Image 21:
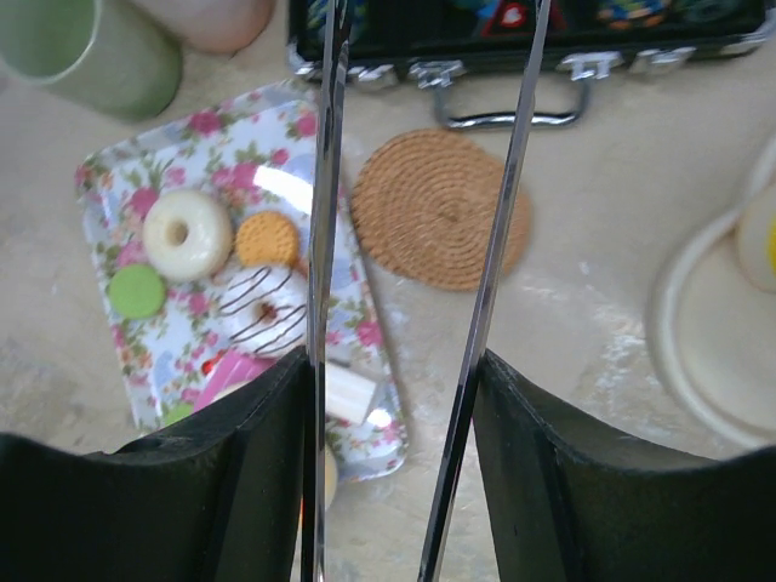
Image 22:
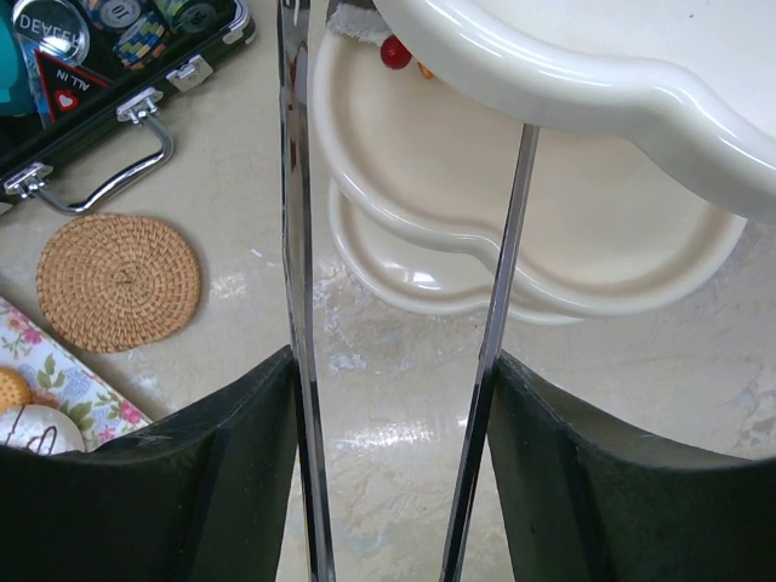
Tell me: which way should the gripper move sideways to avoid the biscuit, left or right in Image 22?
Right.

